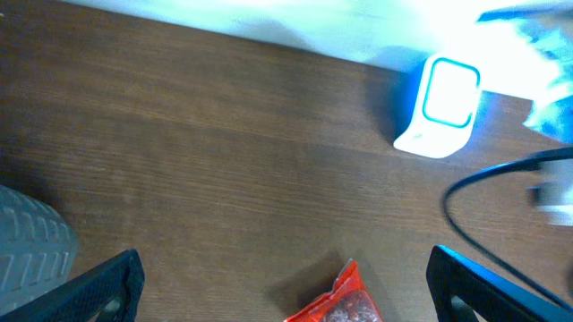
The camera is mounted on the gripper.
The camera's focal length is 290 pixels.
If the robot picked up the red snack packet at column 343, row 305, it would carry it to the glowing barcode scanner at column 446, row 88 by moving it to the right in the frame.
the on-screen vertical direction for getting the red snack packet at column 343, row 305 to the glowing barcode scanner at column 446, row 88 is up
